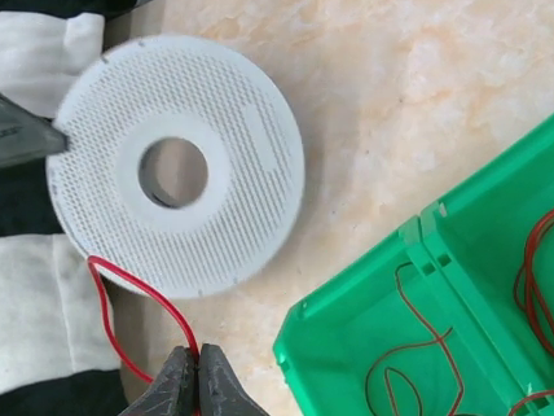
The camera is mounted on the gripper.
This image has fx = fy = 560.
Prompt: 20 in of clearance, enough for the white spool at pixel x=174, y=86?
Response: yes

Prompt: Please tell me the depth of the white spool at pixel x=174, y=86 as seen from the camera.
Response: 42.8 cm

